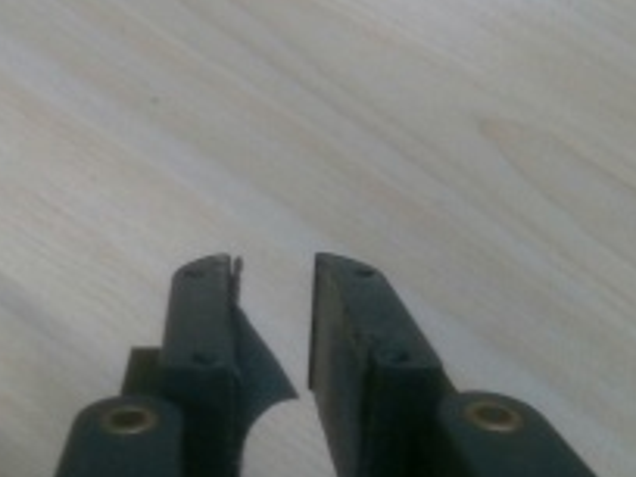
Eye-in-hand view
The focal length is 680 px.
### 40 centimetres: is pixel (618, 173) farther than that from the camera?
no

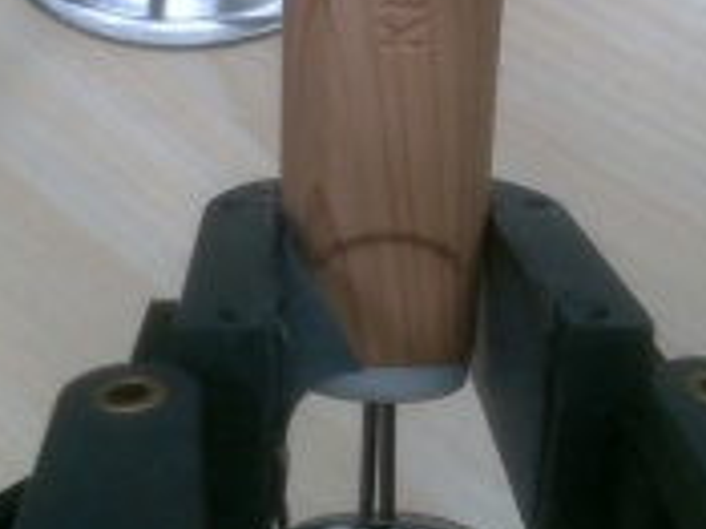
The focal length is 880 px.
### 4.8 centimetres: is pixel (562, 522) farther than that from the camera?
yes

